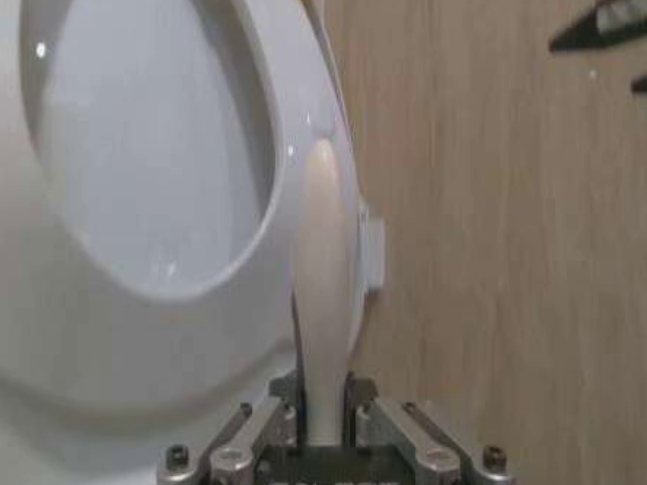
Q: If you stretched a string from the spot at (99, 194) straight to the spot at (8, 418), how long would it be in centimetres?
A: That's roughly 14.0 cm.
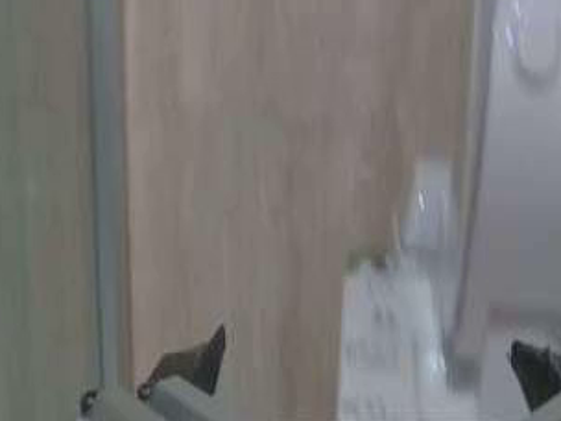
Q: If you stretched a string from the spot at (277, 30) straight to the spot at (357, 15), how long would it be in centimetres?
A: That's roughly 9.7 cm.
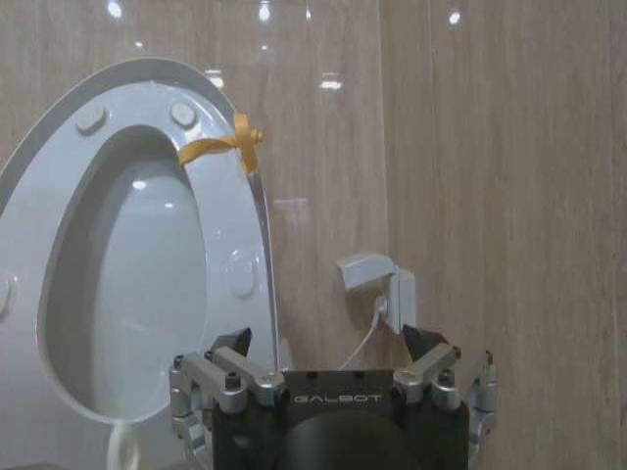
Q: If you stretched a string from the spot at (121, 150) straight to the spot at (362, 107), how long would it be in centimetres?
A: That's roughly 52.4 cm.
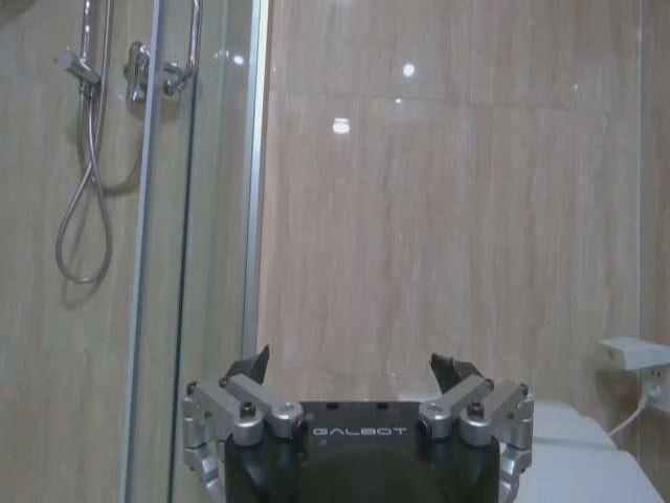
Q: If you stretched a string from the spot at (356, 169) straight to the spot at (542, 336), how long would it be in centimetres?
A: That's roughly 59.7 cm.
